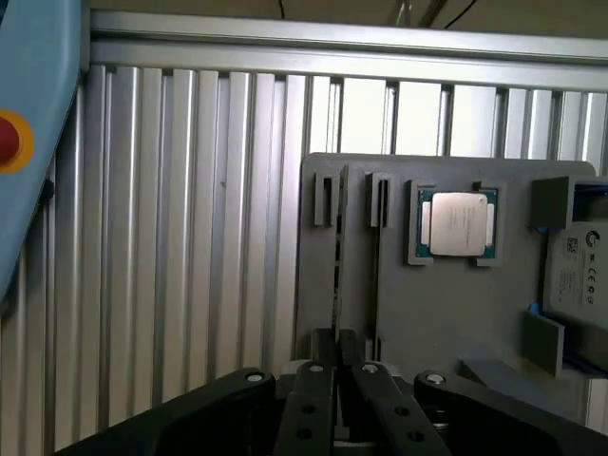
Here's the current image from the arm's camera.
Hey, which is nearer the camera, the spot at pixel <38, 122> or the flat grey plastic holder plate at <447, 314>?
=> the spot at pixel <38, 122>
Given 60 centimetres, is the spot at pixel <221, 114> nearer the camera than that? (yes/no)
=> yes
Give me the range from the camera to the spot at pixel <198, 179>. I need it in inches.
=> 10.5 inches
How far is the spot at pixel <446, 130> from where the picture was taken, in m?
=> 0.269 metres
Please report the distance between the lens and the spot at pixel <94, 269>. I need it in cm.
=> 27.0 centimetres
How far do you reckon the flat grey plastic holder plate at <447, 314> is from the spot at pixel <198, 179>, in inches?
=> 8.0 inches
